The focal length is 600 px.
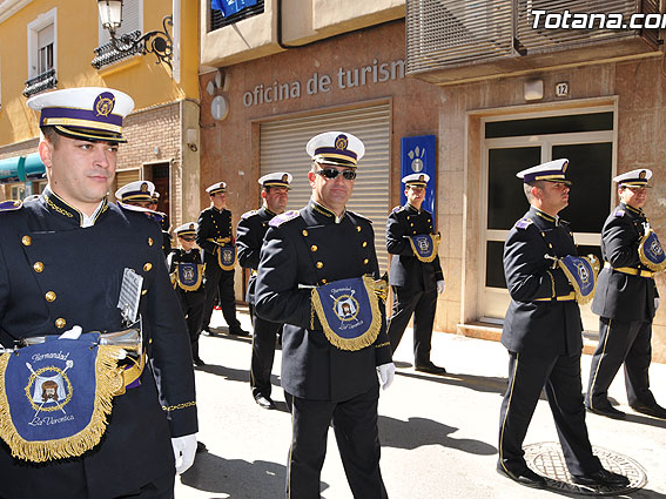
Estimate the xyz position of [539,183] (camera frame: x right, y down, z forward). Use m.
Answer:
(1.46, -0.47, 4.26)

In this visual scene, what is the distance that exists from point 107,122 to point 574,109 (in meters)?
7.30

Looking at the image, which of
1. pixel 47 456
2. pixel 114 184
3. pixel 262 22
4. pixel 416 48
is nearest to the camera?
pixel 47 456

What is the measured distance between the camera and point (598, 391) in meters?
5.50

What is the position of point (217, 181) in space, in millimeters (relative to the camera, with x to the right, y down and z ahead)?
(-2481, -1469, 12904)

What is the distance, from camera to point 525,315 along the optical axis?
420 cm

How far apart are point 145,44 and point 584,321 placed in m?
10.3

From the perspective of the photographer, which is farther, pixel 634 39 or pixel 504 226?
pixel 504 226

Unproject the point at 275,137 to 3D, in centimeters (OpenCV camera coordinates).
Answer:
(-115, -223, 1197)

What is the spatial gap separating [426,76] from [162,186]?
26.1ft

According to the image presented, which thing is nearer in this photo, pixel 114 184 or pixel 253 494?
pixel 253 494

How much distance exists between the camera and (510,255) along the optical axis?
4193 mm

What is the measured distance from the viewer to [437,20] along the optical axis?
8.38 m

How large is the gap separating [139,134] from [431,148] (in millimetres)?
8627

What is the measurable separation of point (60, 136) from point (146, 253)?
0.53m

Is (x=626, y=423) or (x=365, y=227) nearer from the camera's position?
(x=365, y=227)

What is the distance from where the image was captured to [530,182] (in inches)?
170

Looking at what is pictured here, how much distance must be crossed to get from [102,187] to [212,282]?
6612 mm

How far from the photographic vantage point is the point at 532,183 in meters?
4.31

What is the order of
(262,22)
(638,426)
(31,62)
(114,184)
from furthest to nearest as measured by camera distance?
(31,62) → (114,184) → (262,22) → (638,426)

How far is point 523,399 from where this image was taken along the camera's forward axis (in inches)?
163

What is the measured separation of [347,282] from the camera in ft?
10.6

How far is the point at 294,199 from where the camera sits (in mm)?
11680
